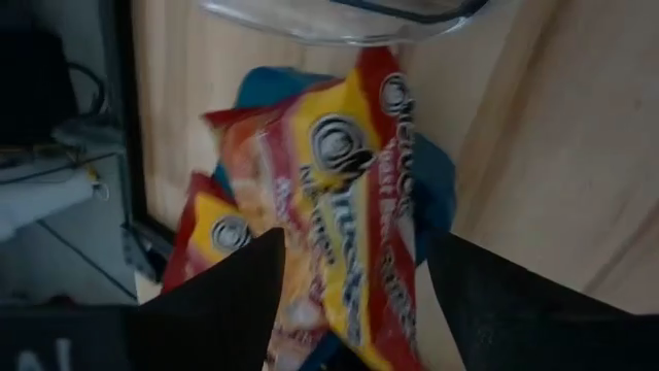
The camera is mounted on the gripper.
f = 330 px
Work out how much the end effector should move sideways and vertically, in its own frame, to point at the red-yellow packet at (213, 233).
left 0.075m / down 0.030m
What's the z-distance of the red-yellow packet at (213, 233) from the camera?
0.182m
